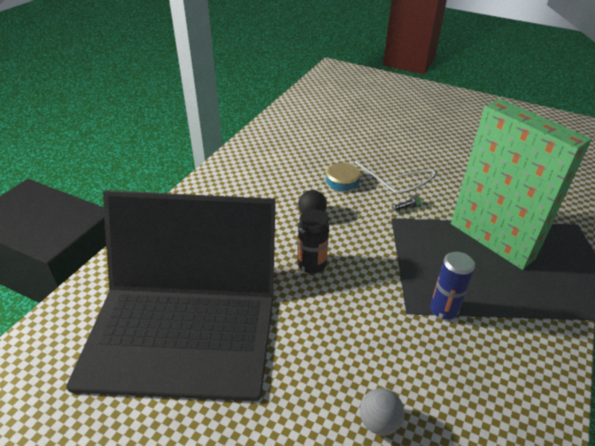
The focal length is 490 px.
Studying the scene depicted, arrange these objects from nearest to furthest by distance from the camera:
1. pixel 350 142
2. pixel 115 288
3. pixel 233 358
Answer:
1. pixel 233 358
2. pixel 115 288
3. pixel 350 142

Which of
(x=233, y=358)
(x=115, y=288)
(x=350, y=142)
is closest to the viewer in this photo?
(x=233, y=358)

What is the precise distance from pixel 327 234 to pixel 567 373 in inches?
19.06

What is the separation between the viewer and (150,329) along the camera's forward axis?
2.880 ft

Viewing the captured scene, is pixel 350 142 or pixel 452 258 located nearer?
pixel 452 258

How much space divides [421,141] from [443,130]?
0.322 ft

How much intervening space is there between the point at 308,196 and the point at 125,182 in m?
1.825

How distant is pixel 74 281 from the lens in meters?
0.978

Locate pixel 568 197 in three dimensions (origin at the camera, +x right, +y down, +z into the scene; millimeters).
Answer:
(674, -63, 1198)

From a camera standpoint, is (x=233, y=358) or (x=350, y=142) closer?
(x=233, y=358)

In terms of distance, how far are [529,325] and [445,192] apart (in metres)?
0.409

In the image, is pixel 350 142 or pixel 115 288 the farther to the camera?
pixel 350 142

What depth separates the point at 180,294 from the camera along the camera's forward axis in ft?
3.086

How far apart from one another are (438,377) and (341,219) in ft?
1.411

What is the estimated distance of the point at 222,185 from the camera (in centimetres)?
121.8

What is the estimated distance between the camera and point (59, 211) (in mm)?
1963

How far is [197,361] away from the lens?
0.831 m

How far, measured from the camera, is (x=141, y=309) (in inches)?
35.90

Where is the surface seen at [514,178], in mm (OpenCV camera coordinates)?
(418, -86, 931)

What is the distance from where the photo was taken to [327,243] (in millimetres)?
959

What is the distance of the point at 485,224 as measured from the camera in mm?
1035

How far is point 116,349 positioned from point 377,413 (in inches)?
17.73

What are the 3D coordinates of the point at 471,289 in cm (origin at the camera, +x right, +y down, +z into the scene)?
(34.6, 13.3, 96.6)
